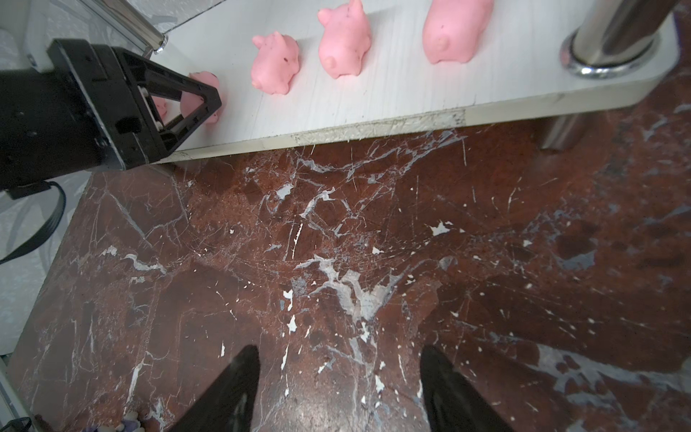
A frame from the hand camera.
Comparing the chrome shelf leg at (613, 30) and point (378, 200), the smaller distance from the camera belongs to the chrome shelf leg at (613, 30).
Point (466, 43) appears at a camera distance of 12.3 cm.
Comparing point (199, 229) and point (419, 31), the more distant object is point (199, 229).
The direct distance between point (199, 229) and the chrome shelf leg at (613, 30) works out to 35.8 cm.
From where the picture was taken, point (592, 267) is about 13.8 cm away.
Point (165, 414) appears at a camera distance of 24.5 cm.
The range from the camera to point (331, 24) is 15.6 cm.
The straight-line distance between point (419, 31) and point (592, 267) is 16.7 cm.
